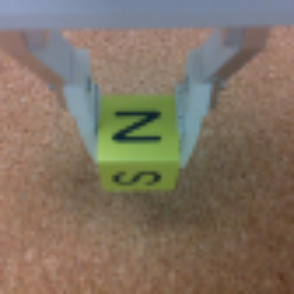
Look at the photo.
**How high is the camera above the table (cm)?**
It's 23.2 centimetres up.

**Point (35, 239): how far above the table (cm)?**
It's 0.0 centimetres up.

